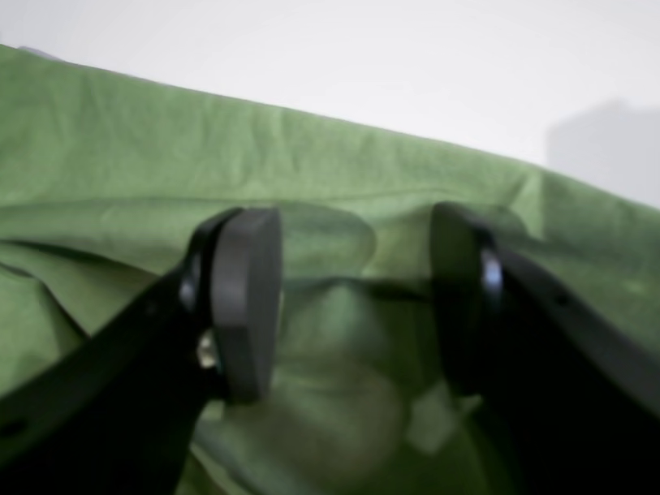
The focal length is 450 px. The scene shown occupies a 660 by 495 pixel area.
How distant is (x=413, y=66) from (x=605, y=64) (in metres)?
0.057

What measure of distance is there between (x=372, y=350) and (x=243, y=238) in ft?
0.156

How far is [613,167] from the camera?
0.402 ft

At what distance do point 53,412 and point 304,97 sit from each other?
12.6 cm

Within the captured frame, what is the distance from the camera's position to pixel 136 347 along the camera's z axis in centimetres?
7.0

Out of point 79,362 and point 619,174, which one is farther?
point 619,174

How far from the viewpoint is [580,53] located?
4.97 inches

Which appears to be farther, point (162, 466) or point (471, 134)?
point (471, 134)

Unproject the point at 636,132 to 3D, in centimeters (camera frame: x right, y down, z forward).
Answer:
(8.7, -3.3, 12.1)

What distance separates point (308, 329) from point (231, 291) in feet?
0.130

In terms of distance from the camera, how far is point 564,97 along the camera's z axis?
0.127m

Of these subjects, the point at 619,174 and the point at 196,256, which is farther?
the point at 619,174

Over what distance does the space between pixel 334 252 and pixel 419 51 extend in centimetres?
7.6

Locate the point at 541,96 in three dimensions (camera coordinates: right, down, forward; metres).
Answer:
(0.064, -0.046, 0.130)

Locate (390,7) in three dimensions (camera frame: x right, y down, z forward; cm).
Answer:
(2.1, -8.1, 14.7)

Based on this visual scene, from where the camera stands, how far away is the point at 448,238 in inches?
3.87

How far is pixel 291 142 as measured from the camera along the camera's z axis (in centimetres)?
12.7

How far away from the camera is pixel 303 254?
11.8 centimetres

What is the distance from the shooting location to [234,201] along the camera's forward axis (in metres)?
0.132

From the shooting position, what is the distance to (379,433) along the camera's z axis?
108 millimetres

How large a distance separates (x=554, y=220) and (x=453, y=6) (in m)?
0.080
